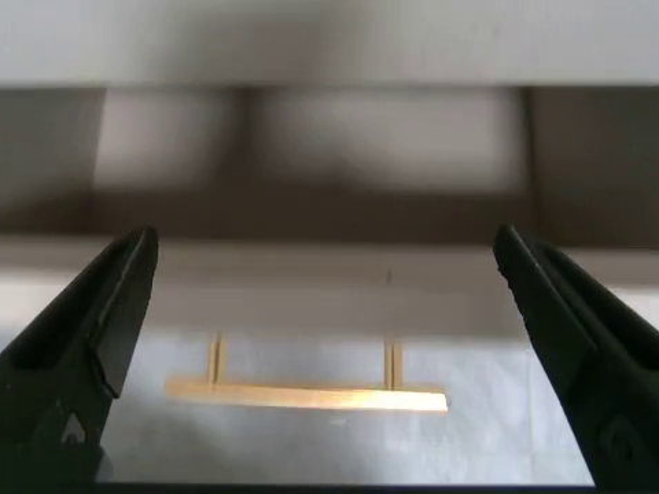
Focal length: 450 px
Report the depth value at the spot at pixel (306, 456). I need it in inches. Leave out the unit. 24.5
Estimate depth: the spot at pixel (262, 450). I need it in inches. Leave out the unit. 24.6
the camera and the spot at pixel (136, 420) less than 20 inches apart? no
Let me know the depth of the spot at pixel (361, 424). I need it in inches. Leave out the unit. 24.8
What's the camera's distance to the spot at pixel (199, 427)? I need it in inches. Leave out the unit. 24.3
